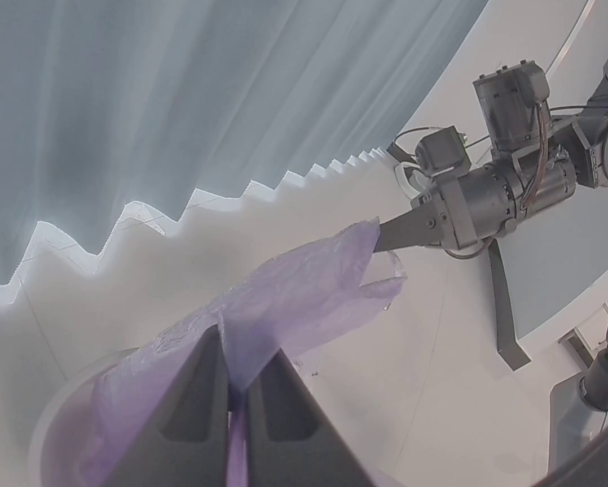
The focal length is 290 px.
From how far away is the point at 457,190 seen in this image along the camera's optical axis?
214 mm

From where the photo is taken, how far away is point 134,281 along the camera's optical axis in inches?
21.77

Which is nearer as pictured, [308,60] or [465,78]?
[308,60]

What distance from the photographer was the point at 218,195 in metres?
0.839

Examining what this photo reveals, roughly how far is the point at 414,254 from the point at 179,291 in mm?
1004

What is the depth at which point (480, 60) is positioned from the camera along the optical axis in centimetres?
153.4

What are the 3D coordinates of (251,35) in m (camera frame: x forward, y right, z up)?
(0.421, -0.077, 0.360)

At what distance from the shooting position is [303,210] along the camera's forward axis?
1.039 meters

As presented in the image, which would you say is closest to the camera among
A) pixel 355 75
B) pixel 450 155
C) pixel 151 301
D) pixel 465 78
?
pixel 450 155

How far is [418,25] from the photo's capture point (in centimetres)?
79.5

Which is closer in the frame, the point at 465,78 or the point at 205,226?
the point at 205,226

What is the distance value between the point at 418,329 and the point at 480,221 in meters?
0.844

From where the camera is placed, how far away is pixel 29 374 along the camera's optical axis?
0.316m

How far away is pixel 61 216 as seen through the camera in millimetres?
413

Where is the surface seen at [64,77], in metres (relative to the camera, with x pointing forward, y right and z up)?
(0.253, -0.311, 0.209)

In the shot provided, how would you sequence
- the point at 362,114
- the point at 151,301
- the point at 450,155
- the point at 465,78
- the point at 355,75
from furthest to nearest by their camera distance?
the point at 465,78 → the point at 362,114 → the point at 355,75 → the point at 151,301 → the point at 450,155

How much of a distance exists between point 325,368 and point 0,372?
638mm

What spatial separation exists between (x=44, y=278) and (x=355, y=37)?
0.862 meters

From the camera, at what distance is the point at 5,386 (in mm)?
280

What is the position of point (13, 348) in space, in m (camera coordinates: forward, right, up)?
(0.314, -0.435, -0.201)

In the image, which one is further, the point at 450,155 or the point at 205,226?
the point at 205,226

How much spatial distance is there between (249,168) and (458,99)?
166.6 cm

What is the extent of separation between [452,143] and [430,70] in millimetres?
1498
